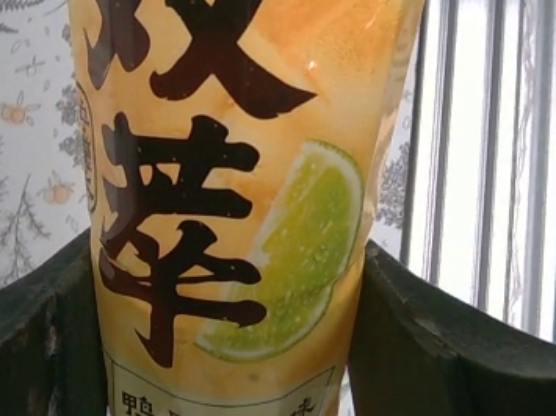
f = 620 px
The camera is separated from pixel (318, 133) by 8.6 centimetres.
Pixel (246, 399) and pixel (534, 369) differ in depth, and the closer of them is pixel (534, 369).
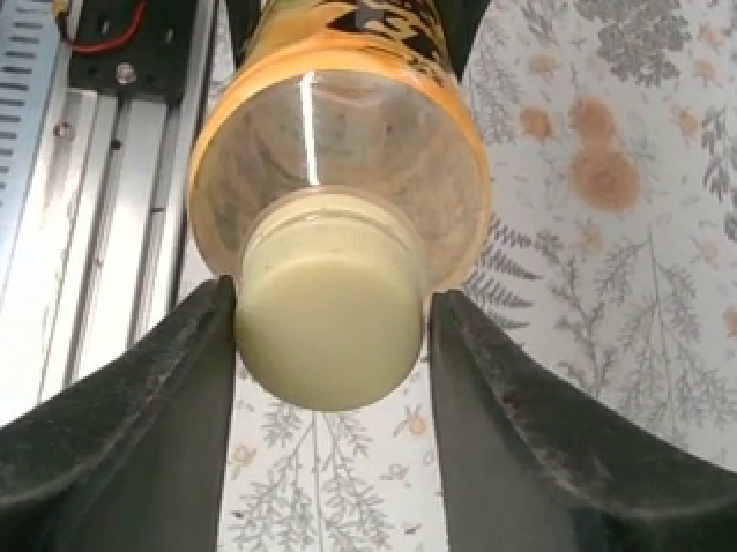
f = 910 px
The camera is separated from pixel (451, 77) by 19.9 centimetres.
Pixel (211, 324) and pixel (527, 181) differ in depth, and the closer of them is pixel (211, 324).
